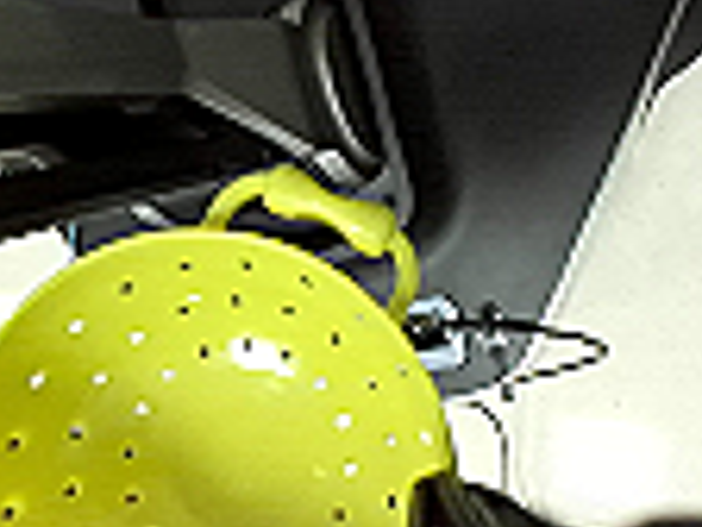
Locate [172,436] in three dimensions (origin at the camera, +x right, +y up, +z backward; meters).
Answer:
(-0.050, -0.048, -0.161)

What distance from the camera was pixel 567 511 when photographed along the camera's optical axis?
785 mm

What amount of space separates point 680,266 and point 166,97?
1.954 ft

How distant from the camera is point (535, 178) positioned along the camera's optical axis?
356mm

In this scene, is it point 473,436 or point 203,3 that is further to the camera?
point 473,436

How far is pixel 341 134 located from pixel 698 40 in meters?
0.270

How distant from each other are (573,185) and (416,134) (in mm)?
106

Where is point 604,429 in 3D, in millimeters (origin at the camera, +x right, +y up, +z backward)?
(328, -215, -727)

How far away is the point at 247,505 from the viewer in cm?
15.8

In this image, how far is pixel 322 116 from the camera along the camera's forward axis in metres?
0.323

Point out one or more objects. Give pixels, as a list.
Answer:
- lime-yellow bowl (178, 404)

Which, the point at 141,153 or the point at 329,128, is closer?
the point at 141,153

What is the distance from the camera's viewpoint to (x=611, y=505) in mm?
756

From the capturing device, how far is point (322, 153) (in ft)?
1.081

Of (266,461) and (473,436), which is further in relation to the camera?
(473,436)

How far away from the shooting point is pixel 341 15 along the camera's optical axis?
345 millimetres

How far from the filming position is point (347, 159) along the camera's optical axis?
0.339m

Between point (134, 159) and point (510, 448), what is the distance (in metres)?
0.701
